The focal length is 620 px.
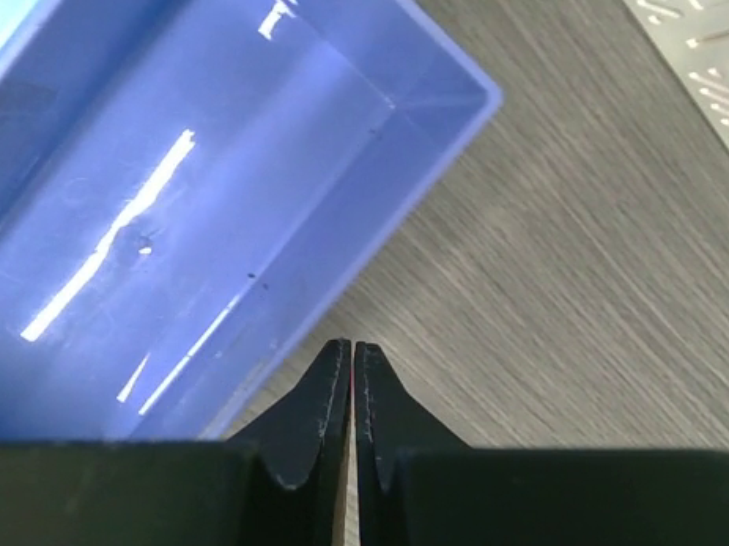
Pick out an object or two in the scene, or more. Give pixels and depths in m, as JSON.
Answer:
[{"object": "purple tray", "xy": [203, 206], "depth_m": 0.183}]

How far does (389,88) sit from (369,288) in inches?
2.45

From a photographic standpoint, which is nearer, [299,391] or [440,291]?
[299,391]

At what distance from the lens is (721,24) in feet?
0.554

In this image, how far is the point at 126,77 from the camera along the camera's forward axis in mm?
174

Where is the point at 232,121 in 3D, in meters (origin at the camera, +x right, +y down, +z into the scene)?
(-0.039, -0.044, 0.181)

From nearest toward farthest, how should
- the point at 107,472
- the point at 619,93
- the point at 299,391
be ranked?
1. the point at 107,472
2. the point at 299,391
3. the point at 619,93

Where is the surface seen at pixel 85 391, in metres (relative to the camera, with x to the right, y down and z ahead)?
(-0.085, 0.036, 0.185)

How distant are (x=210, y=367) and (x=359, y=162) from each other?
0.247ft

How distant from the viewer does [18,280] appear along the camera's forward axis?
0.177 m

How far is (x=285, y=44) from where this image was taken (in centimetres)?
18.0

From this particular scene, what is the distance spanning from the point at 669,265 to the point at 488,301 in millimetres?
67

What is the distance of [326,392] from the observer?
0.344 feet

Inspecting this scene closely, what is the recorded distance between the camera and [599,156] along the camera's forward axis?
20.3 cm

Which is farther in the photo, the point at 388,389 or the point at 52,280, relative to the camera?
the point at 52,280

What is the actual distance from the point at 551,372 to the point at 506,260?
44mm

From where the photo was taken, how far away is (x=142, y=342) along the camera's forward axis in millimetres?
186

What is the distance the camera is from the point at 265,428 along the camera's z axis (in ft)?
0.295
